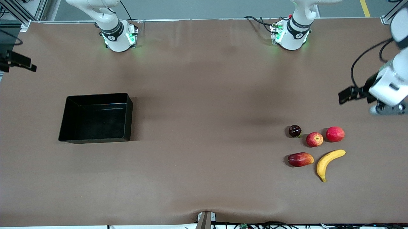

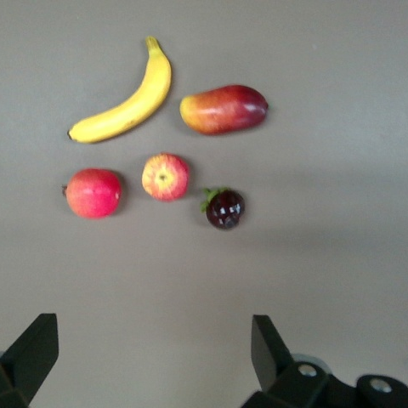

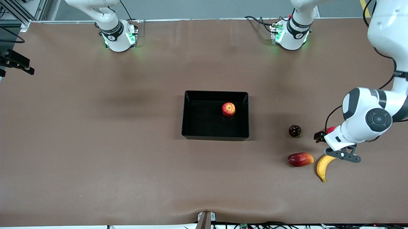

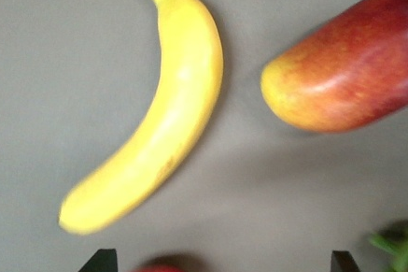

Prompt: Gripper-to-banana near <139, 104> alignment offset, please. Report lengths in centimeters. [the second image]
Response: left: 4.1 cm, up: 18.2 cm

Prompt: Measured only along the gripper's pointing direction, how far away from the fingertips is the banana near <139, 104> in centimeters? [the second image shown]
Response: 32.0 cm

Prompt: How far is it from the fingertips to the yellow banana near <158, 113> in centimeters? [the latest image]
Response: 10.3 cm

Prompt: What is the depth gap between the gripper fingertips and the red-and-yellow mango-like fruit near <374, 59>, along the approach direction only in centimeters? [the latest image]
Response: 2.6 cm

